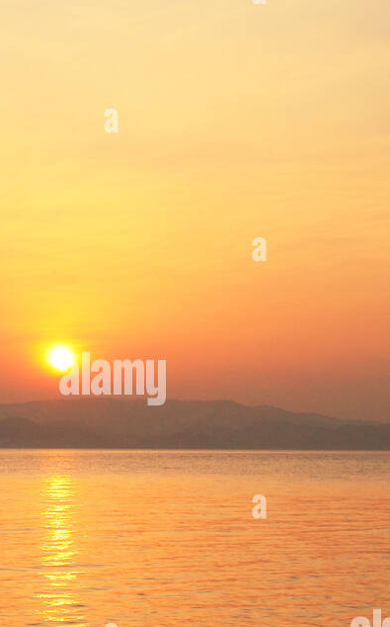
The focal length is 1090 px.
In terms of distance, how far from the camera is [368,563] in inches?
2619

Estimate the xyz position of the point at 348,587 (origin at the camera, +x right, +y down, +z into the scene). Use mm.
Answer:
(7653, 13728, 54134)

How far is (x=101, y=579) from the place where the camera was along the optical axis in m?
57.4

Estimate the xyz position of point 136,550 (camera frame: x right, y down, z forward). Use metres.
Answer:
(-3.91, 16.11, 72.95)

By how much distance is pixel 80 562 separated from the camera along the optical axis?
65.2 metres

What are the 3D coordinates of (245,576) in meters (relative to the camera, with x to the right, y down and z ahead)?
(2.78, 14.38, 58.99)

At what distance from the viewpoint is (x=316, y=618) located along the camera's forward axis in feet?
148

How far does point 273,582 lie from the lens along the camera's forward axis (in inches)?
2206

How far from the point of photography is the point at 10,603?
4795 cm

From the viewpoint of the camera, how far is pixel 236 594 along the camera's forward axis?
51465 millimetres

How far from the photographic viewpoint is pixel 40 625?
42262 millimetres

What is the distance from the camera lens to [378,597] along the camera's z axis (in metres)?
51.6
